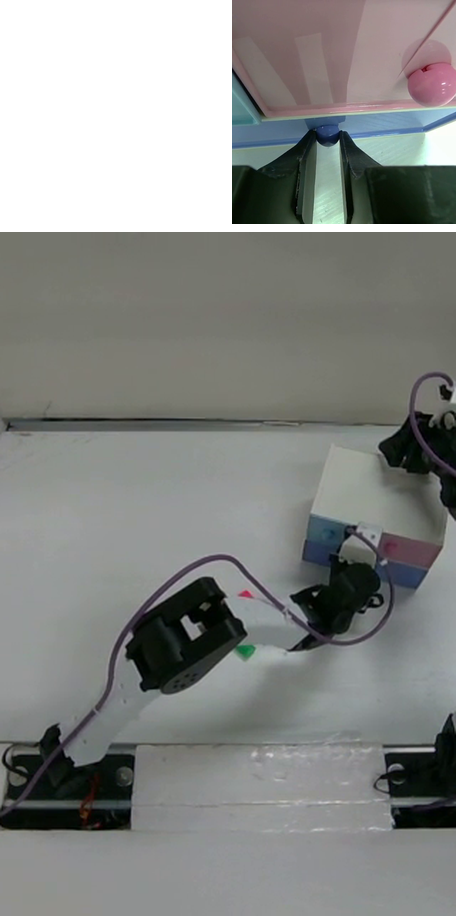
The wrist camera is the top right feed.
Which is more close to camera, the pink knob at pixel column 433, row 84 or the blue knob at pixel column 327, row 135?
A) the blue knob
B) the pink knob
B
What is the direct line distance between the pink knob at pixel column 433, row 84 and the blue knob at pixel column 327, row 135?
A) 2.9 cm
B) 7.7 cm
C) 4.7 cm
B
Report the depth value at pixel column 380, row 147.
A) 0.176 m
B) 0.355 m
A
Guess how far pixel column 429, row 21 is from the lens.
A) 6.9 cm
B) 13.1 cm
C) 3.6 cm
A
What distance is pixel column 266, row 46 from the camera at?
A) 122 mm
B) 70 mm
B
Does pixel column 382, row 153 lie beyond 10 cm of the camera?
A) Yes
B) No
A
